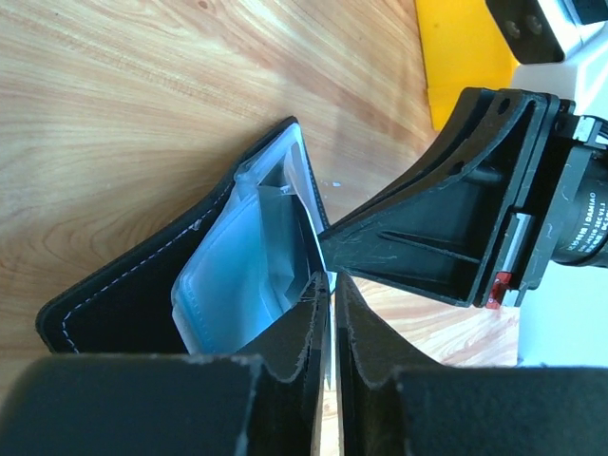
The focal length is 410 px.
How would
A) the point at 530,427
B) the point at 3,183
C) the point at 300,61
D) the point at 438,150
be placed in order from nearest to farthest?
1. the point at 530,427
2. the point at 3,183
3. the point at 438,150
4. the point at 300,61

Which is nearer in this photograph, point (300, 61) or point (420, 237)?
point (420, 237)

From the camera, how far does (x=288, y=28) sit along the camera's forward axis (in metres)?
0.214

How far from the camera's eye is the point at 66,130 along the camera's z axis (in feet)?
0.446

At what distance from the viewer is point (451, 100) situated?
33.6 centimetres

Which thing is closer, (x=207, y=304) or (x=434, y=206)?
(x=207, y=304)

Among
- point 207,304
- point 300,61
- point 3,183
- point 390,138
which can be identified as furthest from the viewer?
point 390,138

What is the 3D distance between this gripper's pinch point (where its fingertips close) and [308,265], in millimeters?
35

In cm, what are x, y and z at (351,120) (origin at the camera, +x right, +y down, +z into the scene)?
(3.0, -6.9, 26.0)

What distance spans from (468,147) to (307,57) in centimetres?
10.4

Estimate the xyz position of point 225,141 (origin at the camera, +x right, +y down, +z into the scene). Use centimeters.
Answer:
(-3.4, -3.8, 18.4)

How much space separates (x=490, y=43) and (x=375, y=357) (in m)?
0.305

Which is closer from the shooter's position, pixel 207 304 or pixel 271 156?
pixel 207 304

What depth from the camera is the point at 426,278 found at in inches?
7.81

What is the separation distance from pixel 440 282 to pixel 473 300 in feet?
0.058

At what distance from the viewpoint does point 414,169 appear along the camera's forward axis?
203mm

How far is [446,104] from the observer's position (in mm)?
341

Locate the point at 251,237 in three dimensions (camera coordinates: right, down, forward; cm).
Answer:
(-2.1, 0.4, 16.5)

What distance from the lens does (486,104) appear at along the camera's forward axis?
7.65 inches

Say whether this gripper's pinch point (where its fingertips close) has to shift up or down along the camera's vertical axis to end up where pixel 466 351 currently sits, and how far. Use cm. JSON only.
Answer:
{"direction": "down", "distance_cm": 12.4}

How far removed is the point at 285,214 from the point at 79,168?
77 mm

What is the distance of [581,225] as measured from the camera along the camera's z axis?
0.582 ft

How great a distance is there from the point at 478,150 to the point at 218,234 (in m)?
0.112

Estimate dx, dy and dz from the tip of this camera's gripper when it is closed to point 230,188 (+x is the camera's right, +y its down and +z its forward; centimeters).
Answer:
(-3.9, -3.5, 1.9)

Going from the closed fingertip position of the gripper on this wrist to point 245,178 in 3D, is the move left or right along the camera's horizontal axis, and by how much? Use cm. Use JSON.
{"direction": "left", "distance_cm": 3.3}

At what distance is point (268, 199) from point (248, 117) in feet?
0.152

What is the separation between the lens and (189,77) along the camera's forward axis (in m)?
0.170
